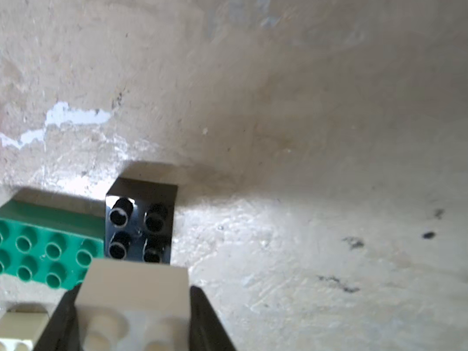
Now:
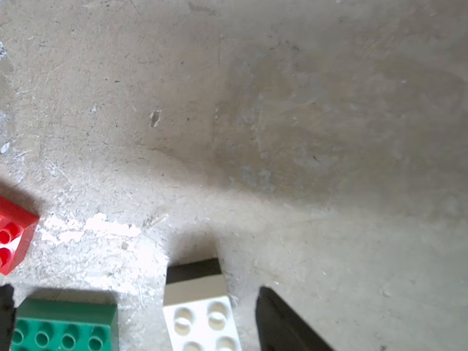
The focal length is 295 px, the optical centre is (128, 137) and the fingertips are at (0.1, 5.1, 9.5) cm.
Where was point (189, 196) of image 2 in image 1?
[164, 57]
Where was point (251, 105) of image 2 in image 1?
out of view
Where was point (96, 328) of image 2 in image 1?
[85, 241]
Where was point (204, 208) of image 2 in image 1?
[184, 70]
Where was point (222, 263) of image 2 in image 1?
[215, 136]
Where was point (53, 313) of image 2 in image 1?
[31, 218]
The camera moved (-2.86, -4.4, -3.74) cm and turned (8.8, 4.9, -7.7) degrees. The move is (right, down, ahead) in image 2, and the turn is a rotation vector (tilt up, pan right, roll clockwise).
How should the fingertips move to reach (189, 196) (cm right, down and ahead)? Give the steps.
Match in image 1: (164, 57)
Lens distortion: small, but non-square pixels can throw off triangulation
Estimated depth ≈ 17.6 cm
Right of the camera ≈ 3.6 cm
Down from the camera ≈ 3.3 cm
Offset = (right, down, depth) - fingertips = (3.6, 3.3, 17.6) - (0.1, 5.1, 9.5) = (3.5, -1.8, 8.1) cm
Between the fingers? no
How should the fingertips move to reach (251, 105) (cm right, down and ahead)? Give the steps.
Match in image 1: out of view, so can't triangulate
Estimated depth ≈ 16.7 cm
Right of the camera = (x - centre x) · depth / focal length = (251 - 128) · 16.7 / 295 = 7.0 cm
Down from the camera = (y - centre y) · depth / focal length = (105 - 137) · 16.7 / 295 = -1.8 cm
Offset = (right, down, depth) - fingertips = (7.0, -1.8, 16.7) - (0.1, 5.1, 9.5) = (6.9, -6.9, 7.2) cm
Between the fingers? no
